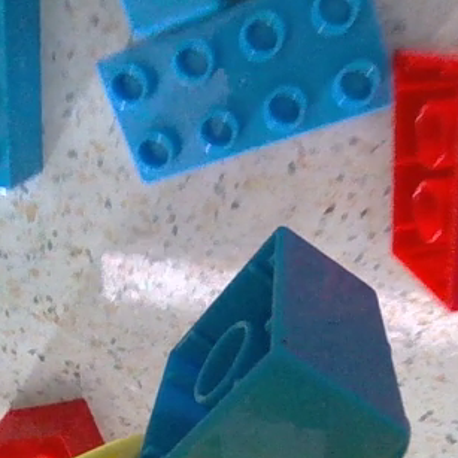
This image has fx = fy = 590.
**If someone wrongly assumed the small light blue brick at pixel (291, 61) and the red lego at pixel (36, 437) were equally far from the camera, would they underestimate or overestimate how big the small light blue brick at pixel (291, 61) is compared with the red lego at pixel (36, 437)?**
overestimate

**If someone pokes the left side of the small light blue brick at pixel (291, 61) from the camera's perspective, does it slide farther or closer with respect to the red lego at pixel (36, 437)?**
farther

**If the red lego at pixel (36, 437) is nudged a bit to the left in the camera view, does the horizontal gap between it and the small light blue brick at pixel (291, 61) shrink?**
no

